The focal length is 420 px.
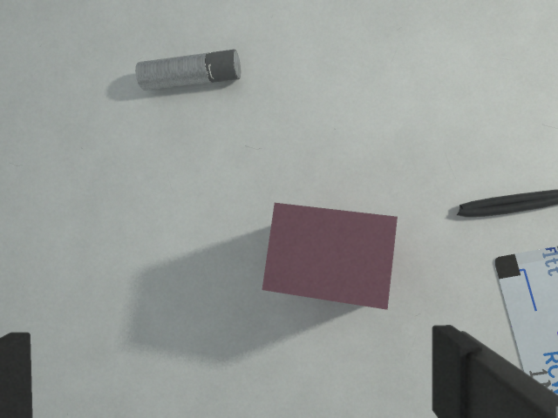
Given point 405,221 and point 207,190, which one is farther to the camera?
point 207,190

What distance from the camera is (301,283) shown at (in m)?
0.188

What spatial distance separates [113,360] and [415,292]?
18.8 centimetres

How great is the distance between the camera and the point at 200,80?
0.872 ft

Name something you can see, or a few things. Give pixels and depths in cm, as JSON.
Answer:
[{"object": "battery", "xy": [188, 70], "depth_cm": 26.2}, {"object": "block", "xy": [330, 254], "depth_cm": 18.8}]

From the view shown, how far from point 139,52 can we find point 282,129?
117mm

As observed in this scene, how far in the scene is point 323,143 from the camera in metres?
0.257

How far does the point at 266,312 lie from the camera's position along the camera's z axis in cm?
24.9

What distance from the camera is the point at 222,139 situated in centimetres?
27.0

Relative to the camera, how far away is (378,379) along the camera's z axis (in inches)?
9.15

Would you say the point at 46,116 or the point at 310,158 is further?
the point at 46,116

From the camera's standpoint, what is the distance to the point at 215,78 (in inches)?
10.40

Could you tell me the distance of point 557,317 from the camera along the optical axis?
0.220m

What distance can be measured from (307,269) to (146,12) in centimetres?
22.2

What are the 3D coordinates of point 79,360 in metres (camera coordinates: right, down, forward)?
(-0.126, 0.096, 0.266)

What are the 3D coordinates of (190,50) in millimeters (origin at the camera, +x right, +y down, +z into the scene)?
(-60, -107, 283)

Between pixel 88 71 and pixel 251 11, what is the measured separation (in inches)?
4.80
